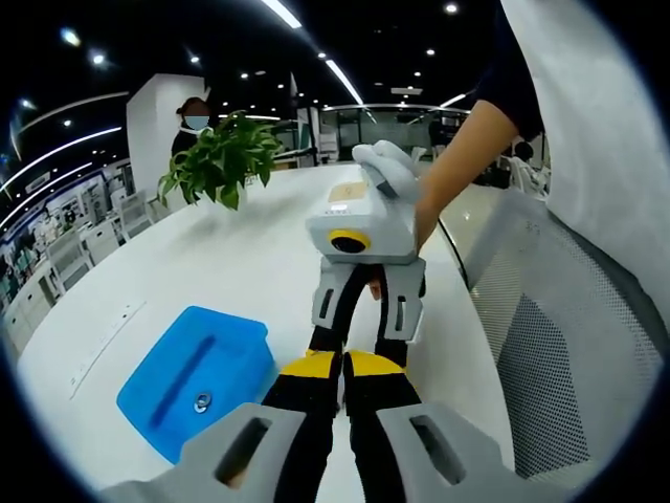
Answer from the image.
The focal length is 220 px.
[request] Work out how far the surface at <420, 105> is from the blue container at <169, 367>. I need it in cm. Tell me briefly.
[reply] Just about 629.6 centimeters.
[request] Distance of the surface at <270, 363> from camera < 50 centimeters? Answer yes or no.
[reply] yes
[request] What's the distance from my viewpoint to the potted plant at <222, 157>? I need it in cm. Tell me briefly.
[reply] Around 45.5 centimeters.
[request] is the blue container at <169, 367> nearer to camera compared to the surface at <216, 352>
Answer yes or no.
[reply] yes
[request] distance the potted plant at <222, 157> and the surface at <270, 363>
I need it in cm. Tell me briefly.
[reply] About 48.0 centimeters, straight-line.
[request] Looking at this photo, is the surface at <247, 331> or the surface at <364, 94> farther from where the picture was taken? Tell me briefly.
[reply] The surface at <364, 94> is the more distant one.
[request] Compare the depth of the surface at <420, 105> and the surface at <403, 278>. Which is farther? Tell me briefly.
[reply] The surface at <420, 105> lies farther out.
